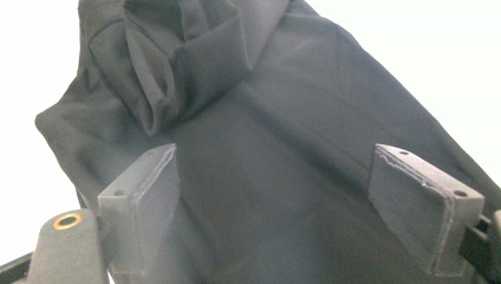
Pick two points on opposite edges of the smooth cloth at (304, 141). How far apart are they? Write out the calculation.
Actual span ≈ 24.7 cm
Opposite edges: (46, 140), (454, 142)
Apparent span = √((454 − 46)² + (142 − 140)²) = 408 px
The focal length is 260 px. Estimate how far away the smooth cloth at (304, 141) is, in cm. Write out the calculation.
Distance from the camera = focal length × actual span ÷ apparent span = 260 × 24.7 ÷ 408 = 15.7 cm
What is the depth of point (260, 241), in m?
0.139
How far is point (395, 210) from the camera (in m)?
0.081
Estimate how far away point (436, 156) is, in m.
0.155
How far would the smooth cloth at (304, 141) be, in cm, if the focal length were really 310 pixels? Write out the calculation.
Distance from the camera = focal length × actual span ÷ apparent span = 310 × 24.7 ÷ 408 = 18.8 cm
